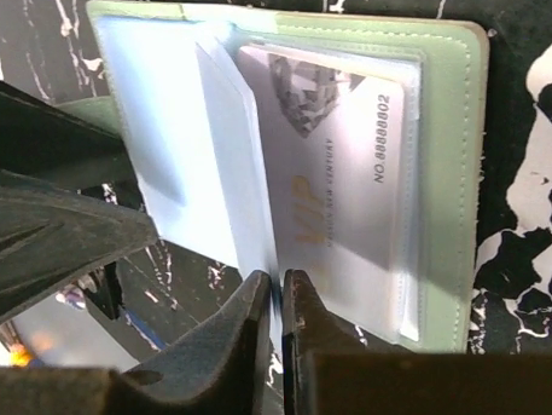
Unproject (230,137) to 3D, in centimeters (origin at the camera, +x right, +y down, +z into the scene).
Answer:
(-1.5, -2.3, 17.0)

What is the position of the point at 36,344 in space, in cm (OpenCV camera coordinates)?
(-32.8, 18.8, 72.9)

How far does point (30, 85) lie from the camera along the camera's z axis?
11.75 inches

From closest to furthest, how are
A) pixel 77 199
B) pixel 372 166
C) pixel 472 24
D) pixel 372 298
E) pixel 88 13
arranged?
pixel 472 24 < pixel 372 166 < pixel 372 298 < pixel 77 199 < pixel 88 13

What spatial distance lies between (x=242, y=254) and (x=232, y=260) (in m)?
0.021

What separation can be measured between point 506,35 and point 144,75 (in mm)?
131

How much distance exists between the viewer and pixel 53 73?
27.0 centimetres

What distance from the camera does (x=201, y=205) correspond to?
208 mm

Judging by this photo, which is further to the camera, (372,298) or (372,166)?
(372,298)

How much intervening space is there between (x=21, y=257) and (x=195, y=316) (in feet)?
0.412

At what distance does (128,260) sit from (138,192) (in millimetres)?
75

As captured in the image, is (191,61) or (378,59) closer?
(378,59)

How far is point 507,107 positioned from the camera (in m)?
0.114

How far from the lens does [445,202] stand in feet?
0.430

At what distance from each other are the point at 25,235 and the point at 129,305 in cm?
20.2

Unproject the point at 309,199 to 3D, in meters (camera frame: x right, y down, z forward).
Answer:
(0.010, -0.003, 0.159)

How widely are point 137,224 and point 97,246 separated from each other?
0.016 metres

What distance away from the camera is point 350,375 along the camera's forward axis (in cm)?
3.7

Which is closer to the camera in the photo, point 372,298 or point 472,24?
point 472,24

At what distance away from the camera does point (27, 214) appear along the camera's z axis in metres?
0.177

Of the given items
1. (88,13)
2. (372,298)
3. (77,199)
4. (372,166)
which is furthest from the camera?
(88,13)

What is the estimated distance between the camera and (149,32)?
182 millimetres

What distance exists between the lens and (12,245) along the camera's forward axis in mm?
177
